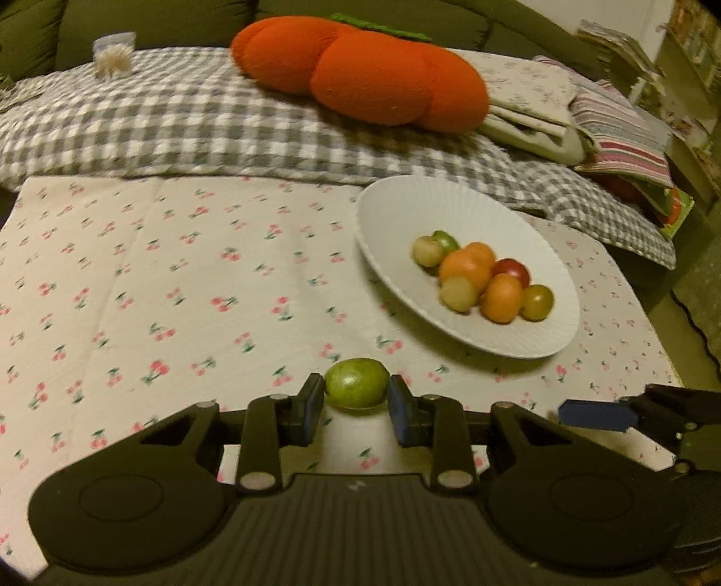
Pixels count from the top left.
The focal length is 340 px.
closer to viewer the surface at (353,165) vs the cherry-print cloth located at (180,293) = cherry-print cloth located at (180,293)
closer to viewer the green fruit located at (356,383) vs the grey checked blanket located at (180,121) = green fruit
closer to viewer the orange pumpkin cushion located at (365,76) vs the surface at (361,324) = surface at (361,324)
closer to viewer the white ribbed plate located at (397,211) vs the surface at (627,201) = white ribbed plate located at (397,211)
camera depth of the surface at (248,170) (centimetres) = 30.3
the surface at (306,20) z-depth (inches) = 11.6
